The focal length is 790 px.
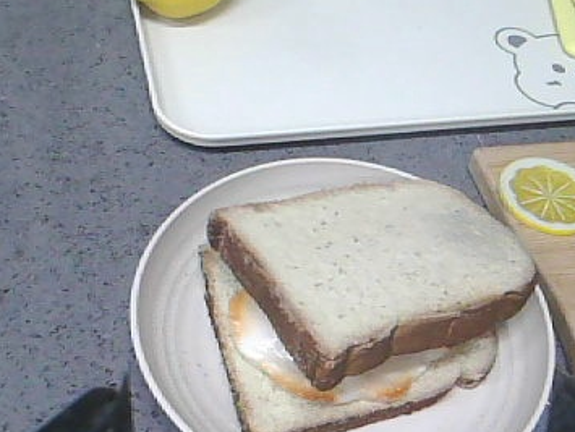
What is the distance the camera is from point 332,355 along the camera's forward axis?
304 mm

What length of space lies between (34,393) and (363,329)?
148 mm

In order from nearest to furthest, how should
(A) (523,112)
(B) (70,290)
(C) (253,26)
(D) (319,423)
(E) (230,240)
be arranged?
(D) (319,423) → (E) (230,240) → (B) (70,290) → (A) (523,112) → (C) (253,26)

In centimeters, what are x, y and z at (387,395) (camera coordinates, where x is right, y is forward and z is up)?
(4.4, 34.6, -7.9)

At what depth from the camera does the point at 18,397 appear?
1.146ft

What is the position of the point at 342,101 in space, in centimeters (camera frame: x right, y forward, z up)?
(3.6, 51.8, 7.5)

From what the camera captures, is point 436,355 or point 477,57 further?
point 477,57

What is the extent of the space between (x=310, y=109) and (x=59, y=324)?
21.3cm

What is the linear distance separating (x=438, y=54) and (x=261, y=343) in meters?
0.304

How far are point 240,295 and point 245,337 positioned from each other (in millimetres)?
21

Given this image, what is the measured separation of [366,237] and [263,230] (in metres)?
0.049

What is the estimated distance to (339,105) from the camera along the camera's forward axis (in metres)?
0.513

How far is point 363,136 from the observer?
1.628ft

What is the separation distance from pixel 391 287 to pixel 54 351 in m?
0.156

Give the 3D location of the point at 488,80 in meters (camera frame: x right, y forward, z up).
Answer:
(0.142, 0.557, 0.096)

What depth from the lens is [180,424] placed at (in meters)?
0.318

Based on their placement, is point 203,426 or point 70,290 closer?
point 203,426

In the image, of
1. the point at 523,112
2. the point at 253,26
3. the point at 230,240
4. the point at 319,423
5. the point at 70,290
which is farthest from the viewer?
the point at 253,26

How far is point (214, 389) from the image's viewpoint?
35.8cm

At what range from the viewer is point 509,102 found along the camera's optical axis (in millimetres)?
543

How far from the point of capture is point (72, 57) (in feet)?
1.681

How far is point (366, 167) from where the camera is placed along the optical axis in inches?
17.09

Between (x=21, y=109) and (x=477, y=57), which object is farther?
(x=477, y=57)
